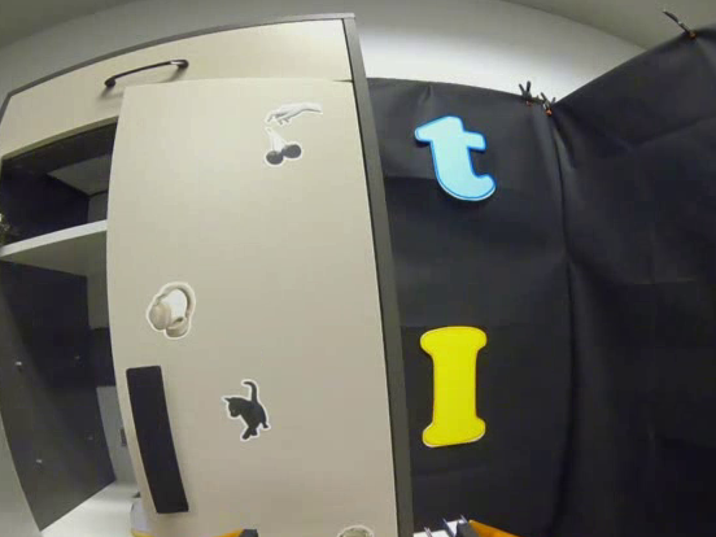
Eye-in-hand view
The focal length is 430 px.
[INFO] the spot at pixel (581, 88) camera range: 42in
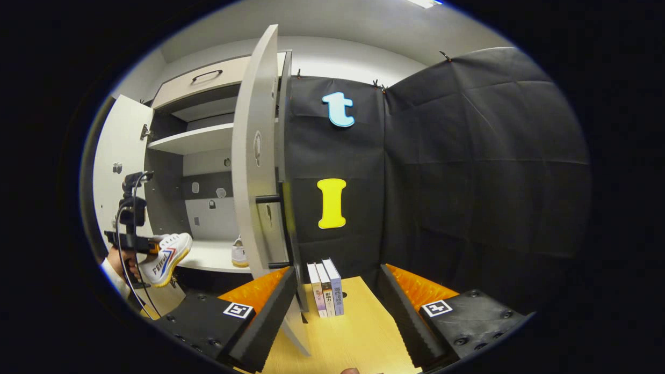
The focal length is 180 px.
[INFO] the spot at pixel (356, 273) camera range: 45in
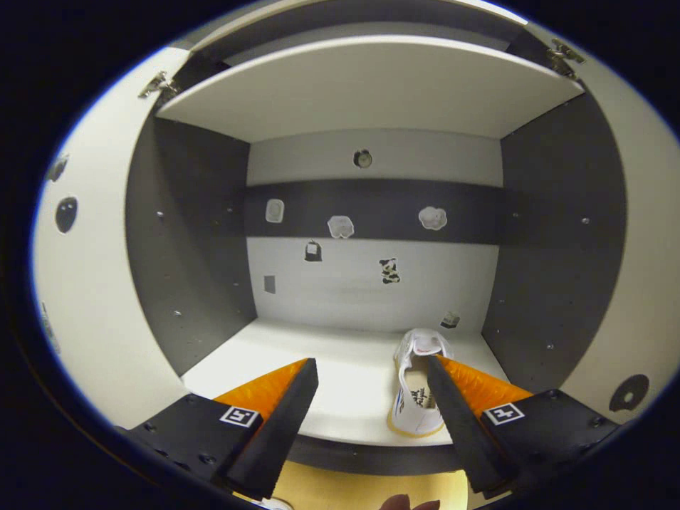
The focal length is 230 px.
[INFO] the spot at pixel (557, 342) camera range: 6in
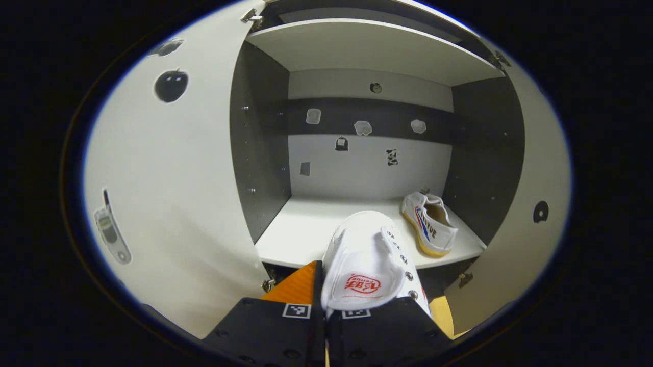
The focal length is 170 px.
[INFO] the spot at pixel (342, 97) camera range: 15in
